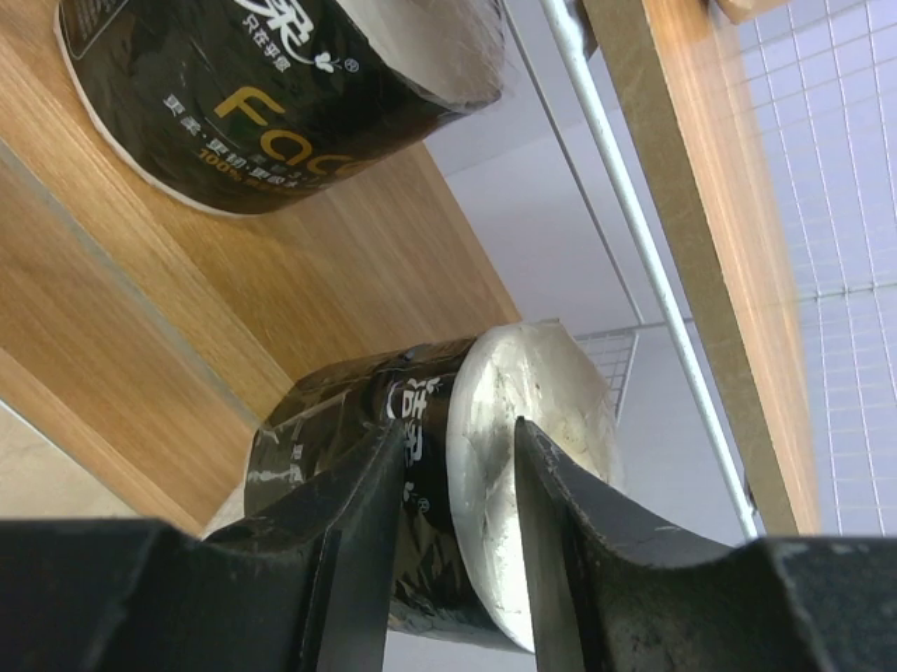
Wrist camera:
The straight-line distance between the gripper tips and the wooden board seen at (168, 321) is 4.2 inches.
